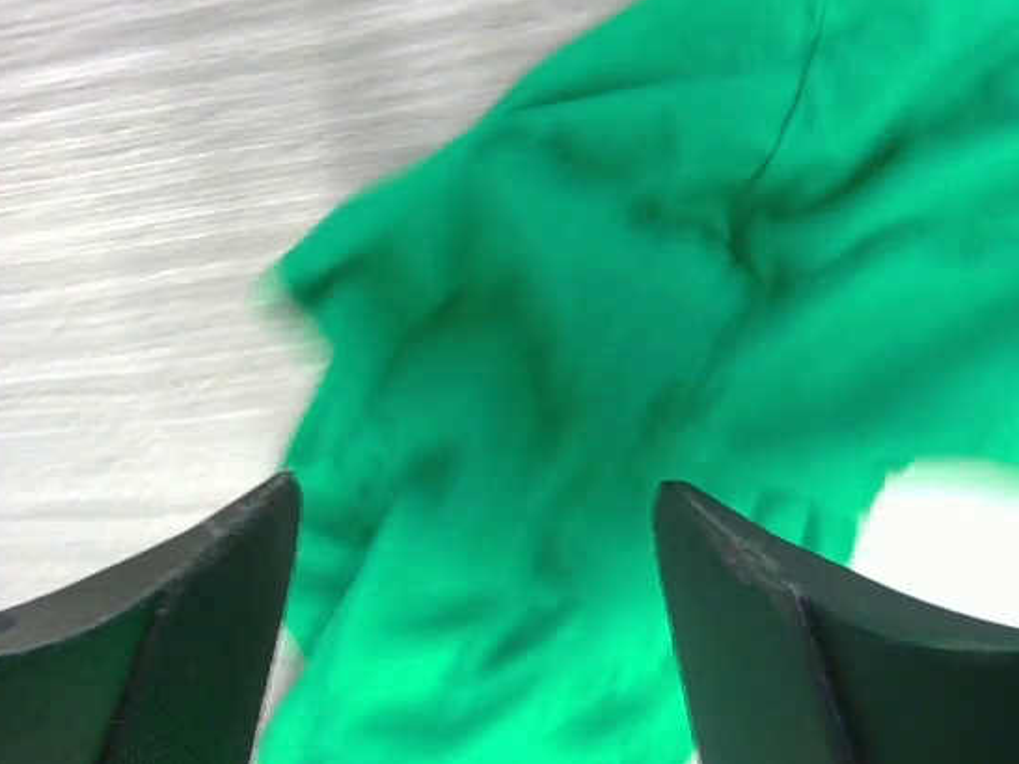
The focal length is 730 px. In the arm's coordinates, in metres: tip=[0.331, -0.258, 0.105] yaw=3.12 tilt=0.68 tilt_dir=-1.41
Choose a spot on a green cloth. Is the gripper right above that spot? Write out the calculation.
Green cloth: at (760, 252)
Spot straight below the gripper: (523, 409)
Error right in the picture ≈ 0.067 m
Error up in the picture ≈ 0.048 m
Picture right, in the arm's axes = (cos(yaw), sin(yaw)) = (cos(3.12), sin(3.12)) = (-1.000, 0.022)
Picture up, in the arm's axes = (-sin(yaw), cos(yaw)) = (-0.022, -1.000)
Move = error right * picture right + error up * picture up = 0.067 * (-1.000, 0.022) + 0.048 * (-0.022, -1.000) = (-0.068, -0.047) m
New position = tip + move = (0.331, -0.258) + (-0.068, -0.047) = (0.263, -0.305) m
Distance to move = sqrt((-0.068)^2 + (-0.047)^2) = 0.083 m
Lined up (within 0.02 m)? 0.083 >= 0.02, so no
